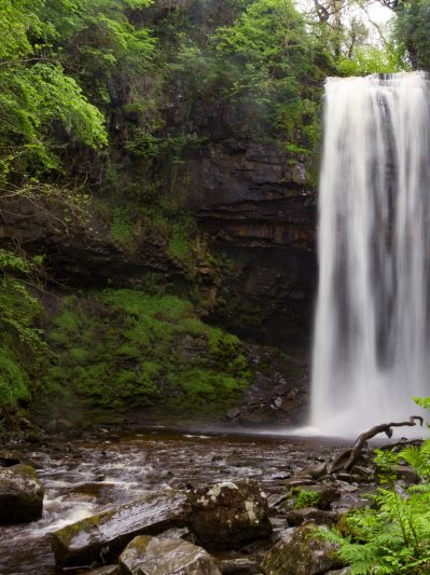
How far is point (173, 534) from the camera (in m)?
4.980
